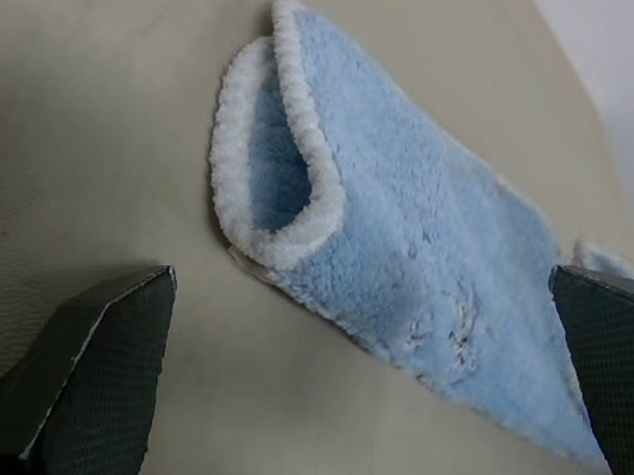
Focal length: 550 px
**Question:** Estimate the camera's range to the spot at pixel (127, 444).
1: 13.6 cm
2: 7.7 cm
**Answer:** 2

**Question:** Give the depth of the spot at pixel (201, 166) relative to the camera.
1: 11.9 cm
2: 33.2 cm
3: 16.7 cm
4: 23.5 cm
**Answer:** 1

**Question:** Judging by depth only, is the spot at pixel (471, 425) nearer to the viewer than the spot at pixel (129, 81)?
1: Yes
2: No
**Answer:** 2

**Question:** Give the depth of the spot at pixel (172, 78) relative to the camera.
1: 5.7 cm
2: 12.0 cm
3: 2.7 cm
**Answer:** 2

